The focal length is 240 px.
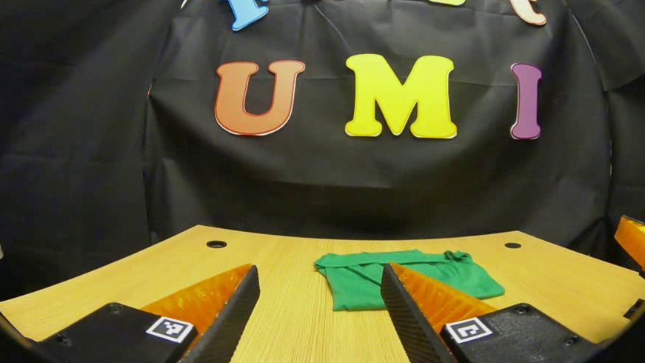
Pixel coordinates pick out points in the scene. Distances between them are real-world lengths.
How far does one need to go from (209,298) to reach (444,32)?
3.001ft

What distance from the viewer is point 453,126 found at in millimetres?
614

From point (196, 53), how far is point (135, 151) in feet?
1.515

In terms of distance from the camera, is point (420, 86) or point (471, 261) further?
point (420, 86)

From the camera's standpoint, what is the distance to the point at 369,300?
1.216ft

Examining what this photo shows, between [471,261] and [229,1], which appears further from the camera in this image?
[229,1]

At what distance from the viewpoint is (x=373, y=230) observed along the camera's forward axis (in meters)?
0.697

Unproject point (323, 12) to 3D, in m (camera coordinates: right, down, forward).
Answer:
(-0.002, -0.660, 0.629)

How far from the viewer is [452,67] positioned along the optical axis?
23.04 inches

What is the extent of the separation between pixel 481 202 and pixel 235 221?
0.807 metres

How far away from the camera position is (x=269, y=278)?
1.463ft

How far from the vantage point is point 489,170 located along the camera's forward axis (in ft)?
2.053

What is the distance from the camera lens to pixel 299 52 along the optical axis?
26.26 inches

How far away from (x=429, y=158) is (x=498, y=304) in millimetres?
487

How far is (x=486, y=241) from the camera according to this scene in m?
0.583

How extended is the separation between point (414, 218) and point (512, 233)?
0.382m

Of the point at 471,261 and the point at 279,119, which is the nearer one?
the point at 471,261

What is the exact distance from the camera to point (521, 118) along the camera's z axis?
565mm

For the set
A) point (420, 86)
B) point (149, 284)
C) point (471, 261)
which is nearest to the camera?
point (149, 284)

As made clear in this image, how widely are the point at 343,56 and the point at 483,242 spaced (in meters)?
0.786

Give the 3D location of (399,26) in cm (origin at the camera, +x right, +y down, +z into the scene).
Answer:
(25.4, -56.9, 59.0)

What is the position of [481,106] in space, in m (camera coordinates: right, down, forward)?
(0.504, -0.254, 0.591)

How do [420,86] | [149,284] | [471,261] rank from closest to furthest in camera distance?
[149,284] < [471,261] < [420,86]
